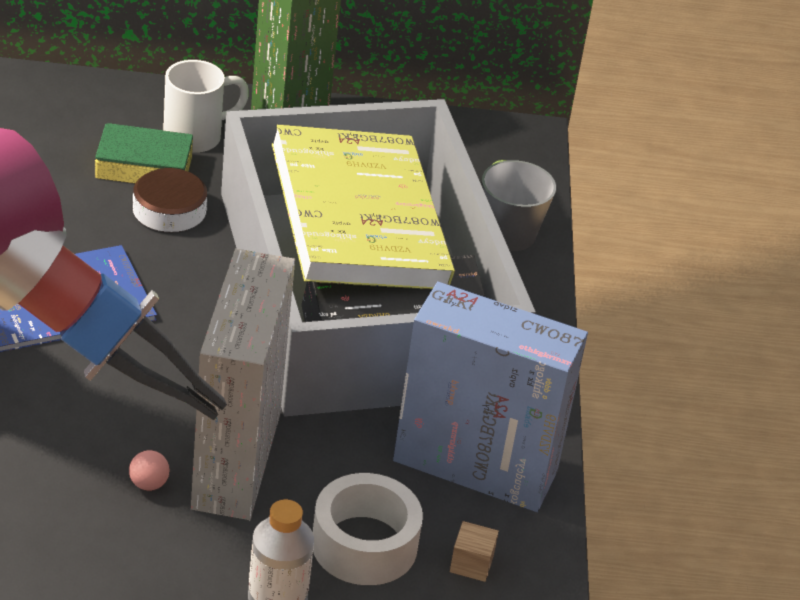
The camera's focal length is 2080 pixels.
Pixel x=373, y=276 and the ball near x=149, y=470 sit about 1 foot from each other.
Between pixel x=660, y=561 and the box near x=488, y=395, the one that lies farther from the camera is pixel x=660, y=561.
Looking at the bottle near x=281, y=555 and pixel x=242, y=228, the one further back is pixel x=242, y=228.
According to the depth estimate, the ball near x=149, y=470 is 7 feet from the camera.
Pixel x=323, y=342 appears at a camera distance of 7 feet.
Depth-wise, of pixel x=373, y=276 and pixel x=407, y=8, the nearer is pixel x=373, y=276.
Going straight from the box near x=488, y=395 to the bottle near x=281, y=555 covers 1 foot.
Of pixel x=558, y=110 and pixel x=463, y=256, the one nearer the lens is pixel x=463, y=256.
